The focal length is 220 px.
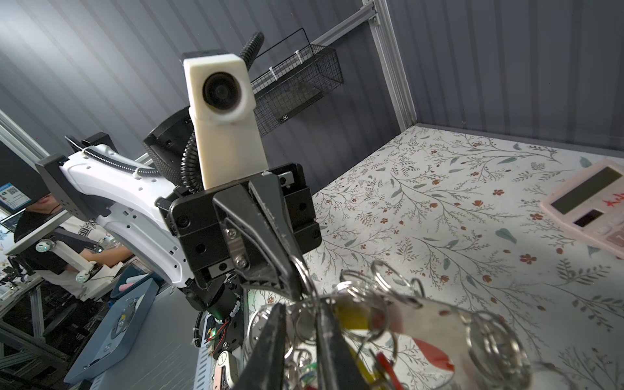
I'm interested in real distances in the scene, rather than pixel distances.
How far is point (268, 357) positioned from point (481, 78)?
70.4 cm

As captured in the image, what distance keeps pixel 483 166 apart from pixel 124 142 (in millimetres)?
928

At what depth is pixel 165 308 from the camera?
696 mm

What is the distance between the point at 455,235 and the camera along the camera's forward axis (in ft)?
1.292

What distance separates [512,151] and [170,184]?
660 millimetres

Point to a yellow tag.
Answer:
[353, 317]

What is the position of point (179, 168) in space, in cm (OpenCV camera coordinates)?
(-11.5, -1.9, 20.7)

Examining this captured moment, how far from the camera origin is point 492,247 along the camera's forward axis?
348 millimetres

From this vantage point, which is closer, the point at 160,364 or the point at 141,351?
the point at 160,364

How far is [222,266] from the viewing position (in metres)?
0.169

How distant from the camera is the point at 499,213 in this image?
1.261ft

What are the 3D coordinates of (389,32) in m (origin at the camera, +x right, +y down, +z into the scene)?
(0.280, -0.464, 0.689)

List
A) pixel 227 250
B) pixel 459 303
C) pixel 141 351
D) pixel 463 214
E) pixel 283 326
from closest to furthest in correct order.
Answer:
pixel 283 326, pixel 227 250, pixel 459 303, pixel 463 214, pixel 141 351

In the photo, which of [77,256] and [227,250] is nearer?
[227,250]

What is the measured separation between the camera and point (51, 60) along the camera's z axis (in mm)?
538

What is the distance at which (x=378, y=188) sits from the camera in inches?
23.92

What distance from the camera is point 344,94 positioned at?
749 mm

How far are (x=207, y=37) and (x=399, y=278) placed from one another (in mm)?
718
